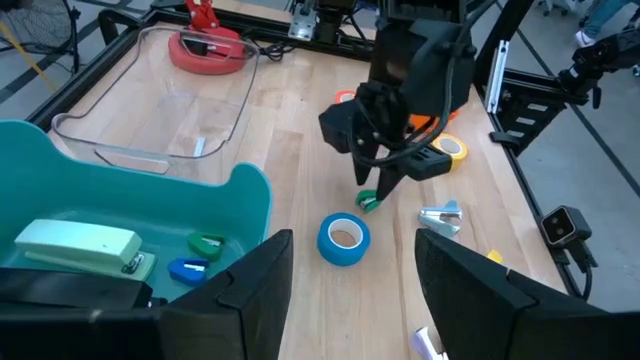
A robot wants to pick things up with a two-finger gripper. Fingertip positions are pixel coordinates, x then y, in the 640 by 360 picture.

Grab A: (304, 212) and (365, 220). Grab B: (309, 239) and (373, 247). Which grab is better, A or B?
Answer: B

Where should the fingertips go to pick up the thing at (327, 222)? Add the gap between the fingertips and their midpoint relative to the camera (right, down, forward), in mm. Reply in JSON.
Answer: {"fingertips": [[311, 228], [373, 255]], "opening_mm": 82, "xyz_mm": [24, 72, 397]}

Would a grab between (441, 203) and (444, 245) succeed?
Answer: Yes

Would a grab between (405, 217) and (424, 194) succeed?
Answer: No

